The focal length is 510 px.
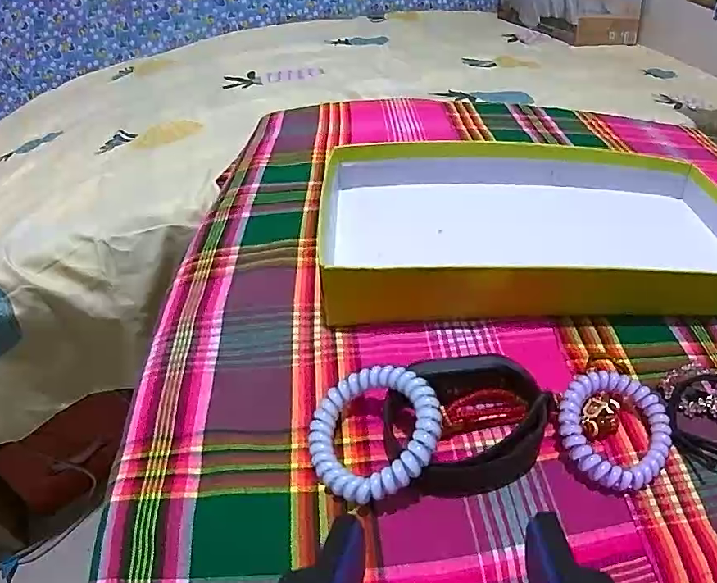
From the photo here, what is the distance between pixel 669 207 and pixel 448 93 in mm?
551

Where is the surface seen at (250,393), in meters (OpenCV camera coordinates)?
(-0.048, 0.043, 0.212)

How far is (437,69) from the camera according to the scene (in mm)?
948

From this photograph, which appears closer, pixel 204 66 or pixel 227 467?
pixel 227 467

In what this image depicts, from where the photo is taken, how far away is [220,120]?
0.740 meters

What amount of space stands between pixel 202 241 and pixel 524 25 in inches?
62.12

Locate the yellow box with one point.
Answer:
[557, 302]

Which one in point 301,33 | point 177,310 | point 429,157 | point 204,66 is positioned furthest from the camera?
point 301,33

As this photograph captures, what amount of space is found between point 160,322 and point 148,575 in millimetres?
144

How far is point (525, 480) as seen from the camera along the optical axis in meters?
0.170

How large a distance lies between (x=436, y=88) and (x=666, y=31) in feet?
3.466

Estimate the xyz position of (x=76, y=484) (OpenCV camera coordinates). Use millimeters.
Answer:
(-475, 280, 689)

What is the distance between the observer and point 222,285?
0.275m

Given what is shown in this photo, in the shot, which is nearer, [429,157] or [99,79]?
[429,157]

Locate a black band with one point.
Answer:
(483,425)

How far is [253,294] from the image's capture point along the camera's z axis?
10.41 inches

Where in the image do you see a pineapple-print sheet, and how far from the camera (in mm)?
(123, 162), 638 mm

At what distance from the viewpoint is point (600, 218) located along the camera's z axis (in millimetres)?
315

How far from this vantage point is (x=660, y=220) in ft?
1.039

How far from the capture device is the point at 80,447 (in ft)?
2.205

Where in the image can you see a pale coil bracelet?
(377, 437)
